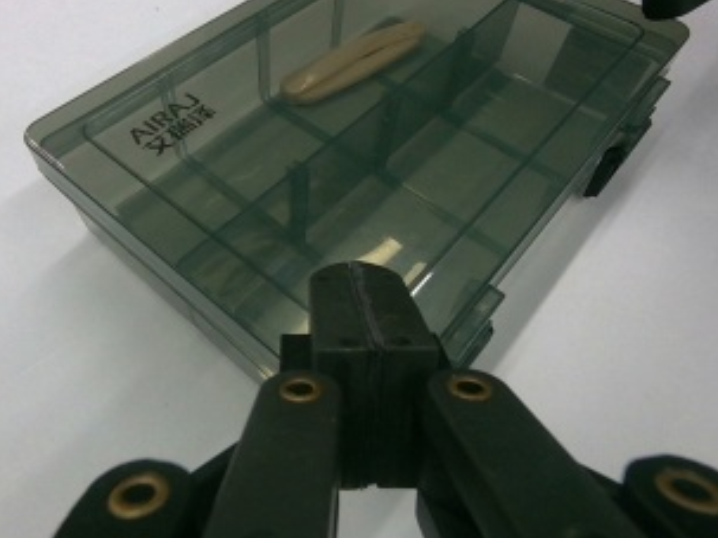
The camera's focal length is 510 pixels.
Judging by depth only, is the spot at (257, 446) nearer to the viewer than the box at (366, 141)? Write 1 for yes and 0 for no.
1

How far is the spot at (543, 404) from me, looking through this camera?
16.6 centimetres

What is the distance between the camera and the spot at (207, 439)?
16.9 centimetres

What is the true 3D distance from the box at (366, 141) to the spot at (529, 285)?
10.2 centimetres

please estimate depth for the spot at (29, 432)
17.7 centimetres

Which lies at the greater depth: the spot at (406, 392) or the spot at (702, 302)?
the spot at (702, 302)

